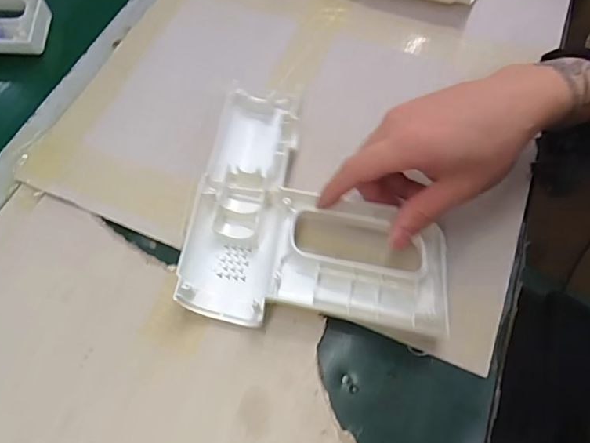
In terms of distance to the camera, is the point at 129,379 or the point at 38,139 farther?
the point at 38,139

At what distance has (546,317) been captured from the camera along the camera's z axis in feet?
1.56

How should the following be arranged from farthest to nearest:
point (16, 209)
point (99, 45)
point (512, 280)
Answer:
point (99, 45) > point (16, 209) > point (512, 280)

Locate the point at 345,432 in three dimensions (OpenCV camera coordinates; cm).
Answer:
(3.1, 13.1, 30.5)

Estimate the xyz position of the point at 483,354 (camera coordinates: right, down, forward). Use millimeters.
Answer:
(126, 88, 325)

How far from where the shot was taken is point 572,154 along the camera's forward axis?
35.1 centimetres

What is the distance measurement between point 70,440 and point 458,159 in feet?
1.01

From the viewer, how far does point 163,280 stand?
355 millimetres

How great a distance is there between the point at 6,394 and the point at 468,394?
31.1cm

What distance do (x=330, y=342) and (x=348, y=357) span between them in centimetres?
1.5

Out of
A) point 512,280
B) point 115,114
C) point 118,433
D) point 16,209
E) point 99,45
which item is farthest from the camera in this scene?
point 99,45

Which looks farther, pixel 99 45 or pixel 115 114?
pixel 99 45

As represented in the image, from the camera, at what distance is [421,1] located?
475 mm

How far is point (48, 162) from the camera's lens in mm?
401

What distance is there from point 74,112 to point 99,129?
3.7 cm

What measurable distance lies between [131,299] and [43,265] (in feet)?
0.27

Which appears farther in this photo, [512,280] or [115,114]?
[115,114]

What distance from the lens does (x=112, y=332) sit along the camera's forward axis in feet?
1.11

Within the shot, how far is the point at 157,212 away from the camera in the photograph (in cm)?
38.1

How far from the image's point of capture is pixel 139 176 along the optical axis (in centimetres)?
39.7

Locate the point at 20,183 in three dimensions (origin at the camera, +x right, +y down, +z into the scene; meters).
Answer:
(-0.241, -0.034, 0.392)

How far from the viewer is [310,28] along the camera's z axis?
1.579 ft

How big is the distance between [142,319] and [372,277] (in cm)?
17.0
